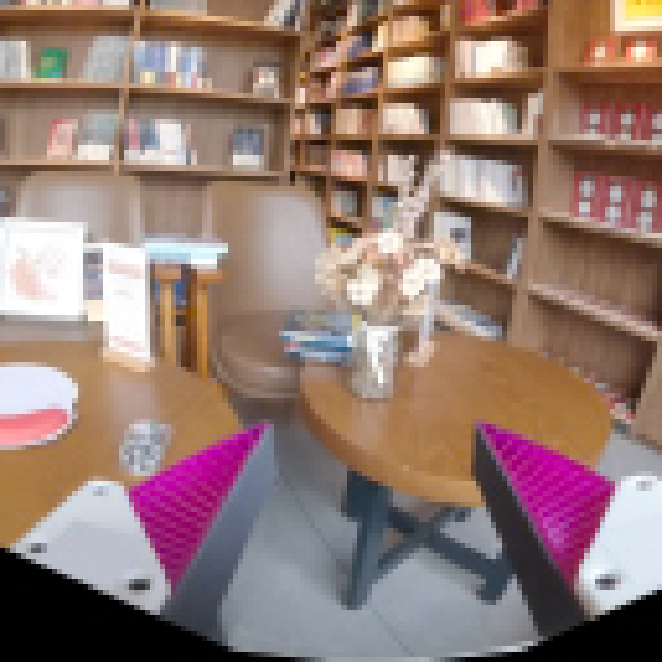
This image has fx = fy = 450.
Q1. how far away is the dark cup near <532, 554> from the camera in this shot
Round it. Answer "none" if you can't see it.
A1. none

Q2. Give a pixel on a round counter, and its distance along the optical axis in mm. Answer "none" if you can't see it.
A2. <447, 421>, 723 mm

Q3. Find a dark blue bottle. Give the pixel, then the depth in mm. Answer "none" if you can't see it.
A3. none

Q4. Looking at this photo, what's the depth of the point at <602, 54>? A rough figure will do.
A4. ~1679 mm

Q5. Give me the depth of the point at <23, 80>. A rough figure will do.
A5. ~1534 mm

